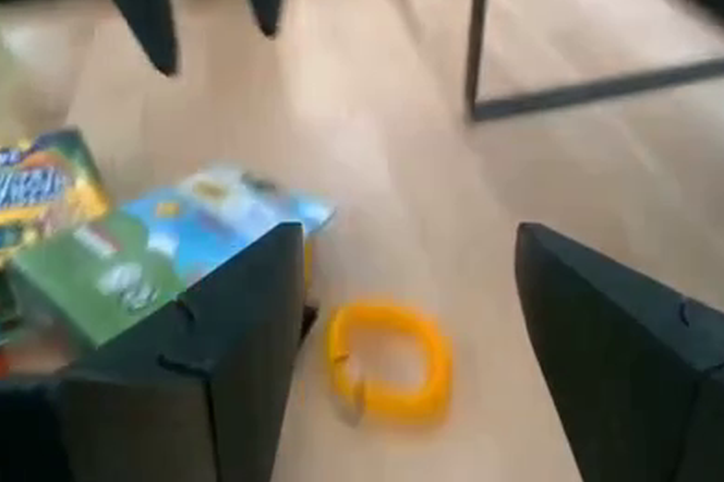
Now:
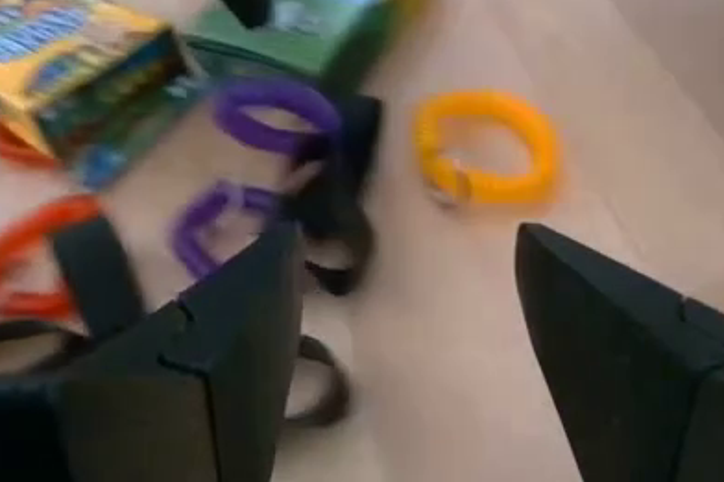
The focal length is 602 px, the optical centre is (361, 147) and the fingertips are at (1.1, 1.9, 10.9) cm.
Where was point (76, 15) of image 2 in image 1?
[58, 182]
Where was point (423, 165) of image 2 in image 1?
[332, 371]
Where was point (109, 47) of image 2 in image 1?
[53, 232]
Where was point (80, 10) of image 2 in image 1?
[65, 177]
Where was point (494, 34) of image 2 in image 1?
[410, 247]
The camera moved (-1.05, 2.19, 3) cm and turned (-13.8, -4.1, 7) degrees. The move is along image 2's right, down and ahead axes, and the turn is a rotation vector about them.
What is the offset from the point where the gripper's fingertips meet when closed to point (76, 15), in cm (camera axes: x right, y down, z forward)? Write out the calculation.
Same point in image 1: (58, 182)
Lens distortion: small
Corrected for the turn = (58, 182) rotated by (13.8, 4.1, -7) degrees = (106, 71)
Shift in y = 71 - 15 = 56 px
Pixels from centre = 71 - 147 = -76 px
Depth = (focal length · move down - pixels from centre · move ahead) / shift = (602 · 2.19 - (-76) · 3) / 56 = (1318.38 - (-228)) / 56 = 1546.38 / 56 = 27.6 cm
Right of the camera = (x - centre x) · depth / focal length = (76 - 361) · 27.6 / 602 = -13.1 cm
Down from the camera = (y - centre y) · depth / focal length = (15 - 147) · 27.6 / 602 = -6.1 cm
From the fingertips = (right, down, depth) - fingertips = (-13.1, -6.1, 27.6) - (1.1, 1.9, 10.9) = (-14.2, -8.0, 16.7) cm
Between the fingers? no
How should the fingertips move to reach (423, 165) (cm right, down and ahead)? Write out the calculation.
Same point in image 1: (332, 371)
Lens distortion: small
Corrected for the turn = (332, 371) rotated by (13.8, 4.1, -7) degrees = (393, 216)
Shift in y = 216 - 165 = 51 px
Pixels from centre = 216 - 147 = 69 px
Depth = (focal length · move down - pixels from centre · move ahead) / shift = (602 · 2.19 - 69 · 3) / 51 = (1318.38 - 207) / 51 = 1111.38 / 51 = 21.8 cm
Right of the camera = (x - centre x) · depth / focal length = (423 - 361) · 21.8 / 602 = 2.2 cm
Down from the camera = (y - centre y) · depth / focal length = (165 - 147) · 21.8 / 602 = 0.7 cm
From the fingertips = (right, down, depth) - fingertips = (2.2, 0.7, 21.8) - (1.1, 1.9, 10.9) = (1.1, -1.2, 10.9) cm
Between the fingers? no
